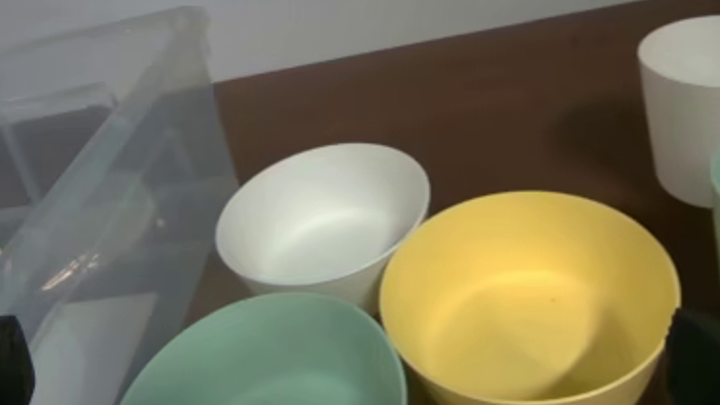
Would a gripper nudging the yellow bowl seen at (528, 287) straight to the image's closest side edge push it left or right?
Answer: Right
Was the camera aimed too far right to have the yellow bowl seen at (528, 287) centred?
Answer: No
